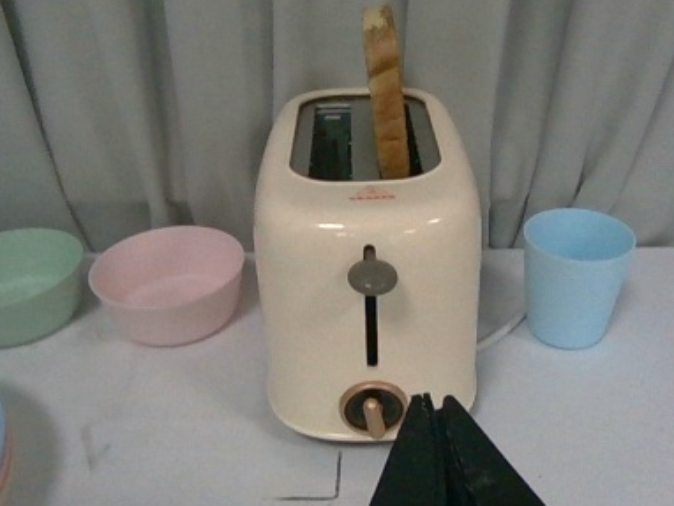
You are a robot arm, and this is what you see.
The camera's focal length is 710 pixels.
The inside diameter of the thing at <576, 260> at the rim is 6.9 centimeters.
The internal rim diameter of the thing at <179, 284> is 11.3 centimeters.
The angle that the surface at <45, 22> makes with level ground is 89 degrees.
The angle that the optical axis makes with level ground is 32 degrees.
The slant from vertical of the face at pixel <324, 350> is 4 degrees.
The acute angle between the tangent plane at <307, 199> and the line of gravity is 85 degrees.
